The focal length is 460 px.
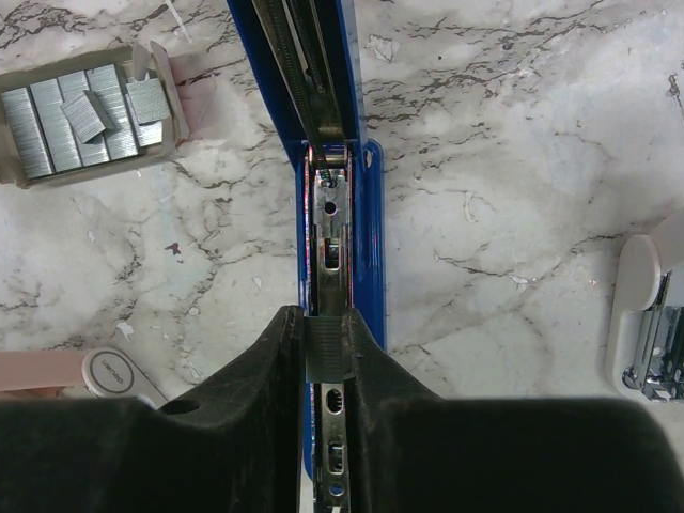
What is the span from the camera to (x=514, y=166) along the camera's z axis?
16.8 cm

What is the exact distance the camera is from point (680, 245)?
136mm

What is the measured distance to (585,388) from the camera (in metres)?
0.184

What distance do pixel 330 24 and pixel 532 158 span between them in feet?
0.327

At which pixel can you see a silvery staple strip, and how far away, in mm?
[326, 352], 153 mm

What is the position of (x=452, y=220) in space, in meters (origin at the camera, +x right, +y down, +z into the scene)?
(0.042, -0.014, 0.176)

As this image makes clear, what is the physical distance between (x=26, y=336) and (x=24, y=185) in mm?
76

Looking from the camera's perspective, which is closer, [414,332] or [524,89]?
[524,89]

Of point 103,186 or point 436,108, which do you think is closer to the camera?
point 436,108

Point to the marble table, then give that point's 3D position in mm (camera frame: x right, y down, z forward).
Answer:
[526,128], at (65, -45, 164)

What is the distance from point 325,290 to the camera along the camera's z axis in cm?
15.7

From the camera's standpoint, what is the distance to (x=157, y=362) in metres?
0.209

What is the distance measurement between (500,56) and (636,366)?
122 mm

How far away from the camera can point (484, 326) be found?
0.603 feet

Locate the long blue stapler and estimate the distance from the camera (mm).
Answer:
(369, 246), 174 mm

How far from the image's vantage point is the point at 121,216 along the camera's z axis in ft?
0.639

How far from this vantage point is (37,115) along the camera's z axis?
183 millimetres

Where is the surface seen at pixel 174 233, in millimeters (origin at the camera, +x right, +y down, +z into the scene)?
(-70, -10, 193)

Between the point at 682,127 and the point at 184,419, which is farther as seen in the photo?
the point at 682,127

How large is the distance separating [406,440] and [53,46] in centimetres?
21.3
